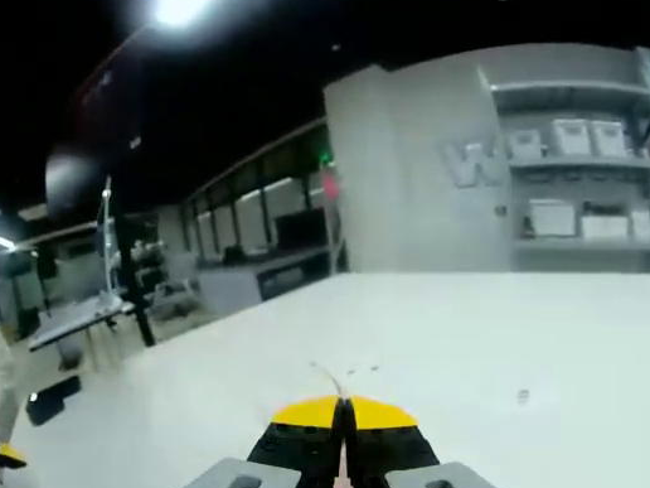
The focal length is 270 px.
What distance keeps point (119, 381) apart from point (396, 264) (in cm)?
251.0

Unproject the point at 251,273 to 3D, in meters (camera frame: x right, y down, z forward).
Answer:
(-0.605, 0.229, 2.130)

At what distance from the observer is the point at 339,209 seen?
282.1cm

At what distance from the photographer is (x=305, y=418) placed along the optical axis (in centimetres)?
8.1

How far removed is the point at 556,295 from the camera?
1.439 feet

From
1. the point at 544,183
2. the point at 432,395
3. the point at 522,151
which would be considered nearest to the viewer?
the point at 432,395

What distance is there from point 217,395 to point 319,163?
343.5 centimetres

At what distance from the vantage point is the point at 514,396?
20.6 cm

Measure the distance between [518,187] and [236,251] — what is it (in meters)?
2.759

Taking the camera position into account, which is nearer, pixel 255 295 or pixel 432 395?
pixel 432 395

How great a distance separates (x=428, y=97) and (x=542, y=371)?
9.067ft

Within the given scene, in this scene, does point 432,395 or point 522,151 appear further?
point 522,151

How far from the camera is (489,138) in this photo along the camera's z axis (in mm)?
2019

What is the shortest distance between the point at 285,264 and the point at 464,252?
166.4cm

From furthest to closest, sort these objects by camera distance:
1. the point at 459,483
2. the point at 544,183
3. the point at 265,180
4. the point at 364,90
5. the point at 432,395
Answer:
the point at 265,180 > the point at 364,90 > the point at 544,183 > the point at 432,395 > the point at 459,483

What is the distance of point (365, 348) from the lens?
16.40 inches

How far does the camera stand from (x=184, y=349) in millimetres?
504

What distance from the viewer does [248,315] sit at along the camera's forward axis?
0.717 m

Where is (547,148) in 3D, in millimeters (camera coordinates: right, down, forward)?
(1630, -785, 1391)

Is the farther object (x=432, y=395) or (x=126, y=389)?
(x=126, y=389)

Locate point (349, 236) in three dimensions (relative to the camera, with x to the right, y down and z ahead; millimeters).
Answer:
(257, -80, 2799)

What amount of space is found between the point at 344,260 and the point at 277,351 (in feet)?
7.850

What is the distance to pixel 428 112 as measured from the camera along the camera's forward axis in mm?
2323
